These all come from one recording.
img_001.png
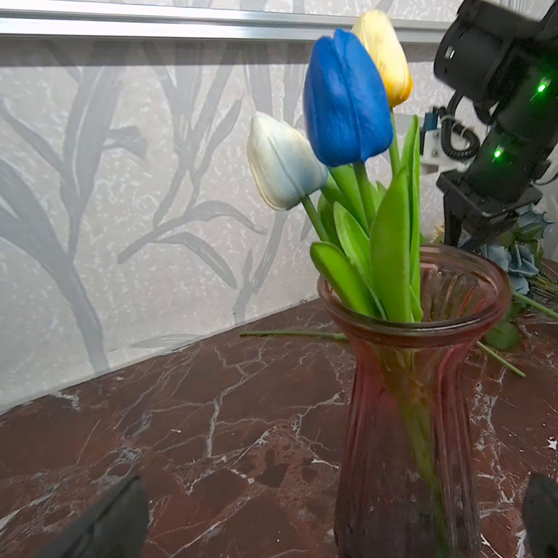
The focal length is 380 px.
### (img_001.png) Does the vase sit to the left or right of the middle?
right

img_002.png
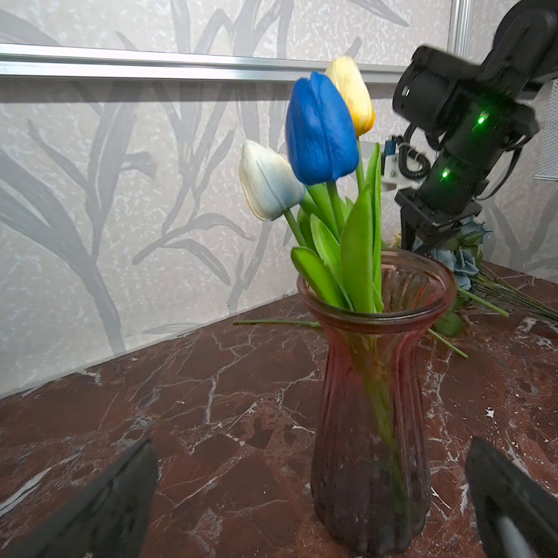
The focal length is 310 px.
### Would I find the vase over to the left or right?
right

